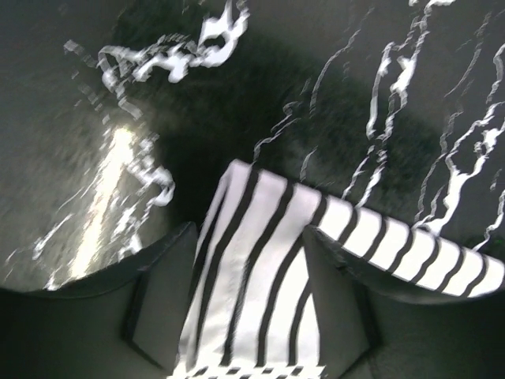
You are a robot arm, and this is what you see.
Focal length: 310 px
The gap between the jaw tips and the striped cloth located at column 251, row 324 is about 4.7 cm.
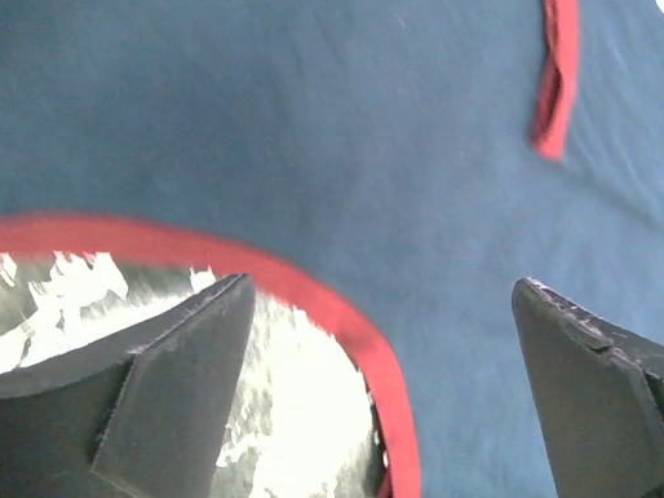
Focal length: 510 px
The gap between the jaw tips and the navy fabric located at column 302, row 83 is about 10.3 cm.
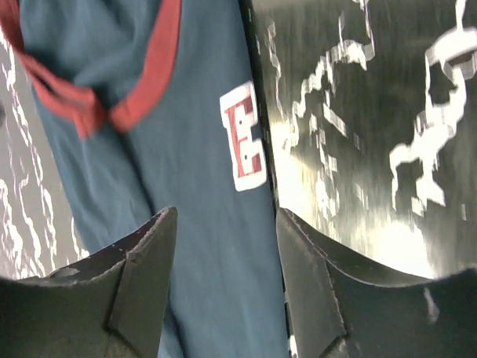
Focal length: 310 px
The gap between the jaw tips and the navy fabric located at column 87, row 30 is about 18.7 cm.
